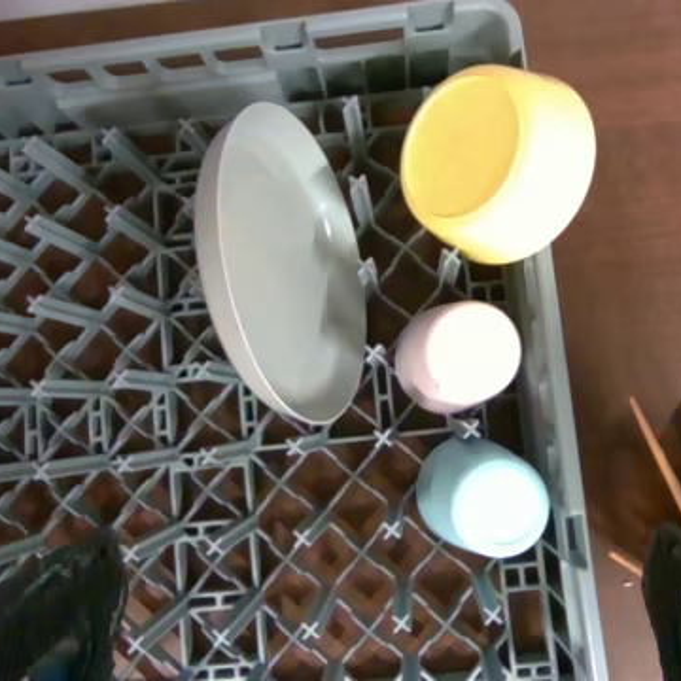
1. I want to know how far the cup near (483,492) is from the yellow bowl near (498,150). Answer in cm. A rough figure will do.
Straight line: 19 cm.
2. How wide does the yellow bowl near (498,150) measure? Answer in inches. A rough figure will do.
I'd put it at 4 in.
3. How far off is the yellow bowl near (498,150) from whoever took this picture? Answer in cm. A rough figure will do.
I'd say 33 cm.
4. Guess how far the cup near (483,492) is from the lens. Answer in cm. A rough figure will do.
35 cm from the camera.
